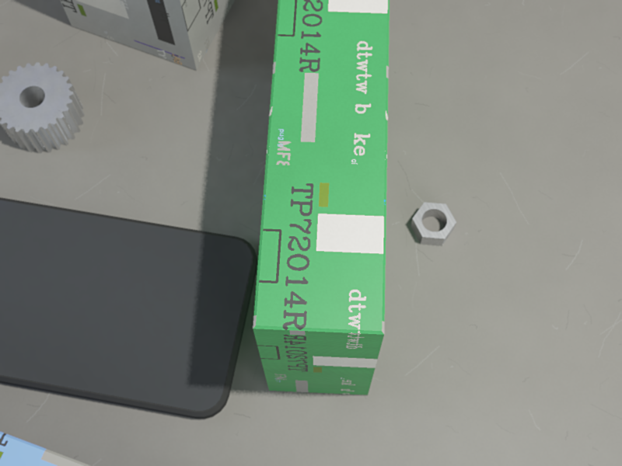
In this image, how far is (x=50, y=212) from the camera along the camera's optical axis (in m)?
0.36

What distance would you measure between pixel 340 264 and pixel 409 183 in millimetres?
121

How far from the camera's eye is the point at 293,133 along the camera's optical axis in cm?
27.8

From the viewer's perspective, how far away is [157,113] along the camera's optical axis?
387 mm

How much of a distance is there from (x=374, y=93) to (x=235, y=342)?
0.12 metres

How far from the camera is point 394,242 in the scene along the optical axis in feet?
1.19

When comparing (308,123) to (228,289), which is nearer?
(308,123)

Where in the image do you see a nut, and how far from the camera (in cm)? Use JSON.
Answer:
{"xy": [437, 213], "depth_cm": 36.1}

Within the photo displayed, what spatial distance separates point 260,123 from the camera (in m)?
0.38

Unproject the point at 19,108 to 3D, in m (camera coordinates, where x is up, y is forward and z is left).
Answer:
(0.054, 0.366, 0.127)

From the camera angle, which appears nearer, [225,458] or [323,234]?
[323,234]

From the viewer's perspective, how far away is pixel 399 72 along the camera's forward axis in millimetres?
394

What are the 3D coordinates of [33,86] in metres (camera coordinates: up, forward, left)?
(0.065, 0.371, 0.122)

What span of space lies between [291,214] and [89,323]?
11.9 cm

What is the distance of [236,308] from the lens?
342 mm

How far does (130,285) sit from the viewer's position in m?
0.35

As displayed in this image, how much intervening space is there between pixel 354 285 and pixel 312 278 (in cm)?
1.3

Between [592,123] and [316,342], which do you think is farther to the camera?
[592,123]
